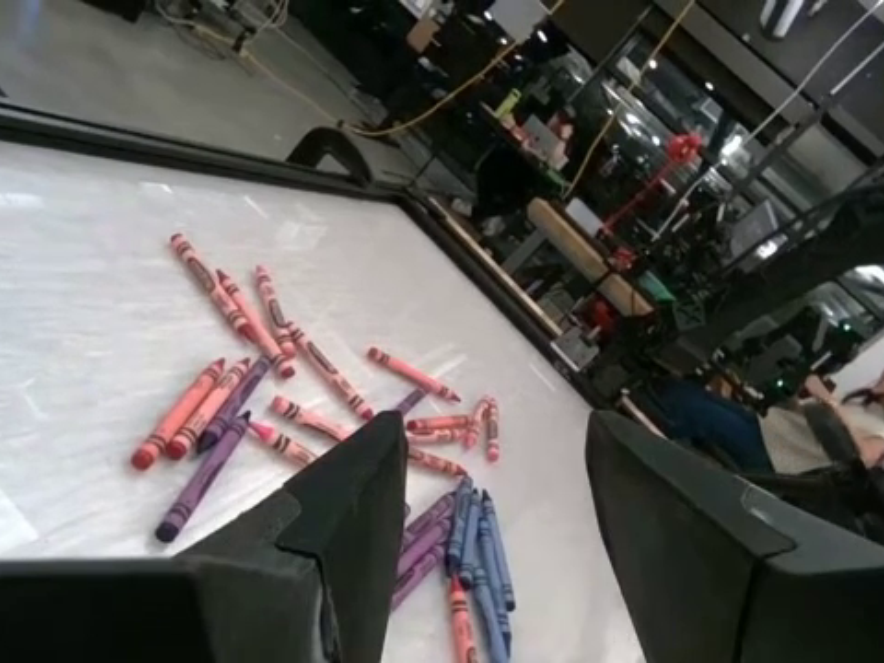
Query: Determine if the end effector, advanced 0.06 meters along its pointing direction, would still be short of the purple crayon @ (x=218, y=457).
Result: yes
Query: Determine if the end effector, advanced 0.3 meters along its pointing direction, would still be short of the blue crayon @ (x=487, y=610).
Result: no
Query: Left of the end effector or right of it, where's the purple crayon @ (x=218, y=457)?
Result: left
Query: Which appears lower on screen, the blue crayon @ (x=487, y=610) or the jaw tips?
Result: the blue crayon @ (x=487, y=610)
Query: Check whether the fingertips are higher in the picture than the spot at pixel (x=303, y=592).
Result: yes
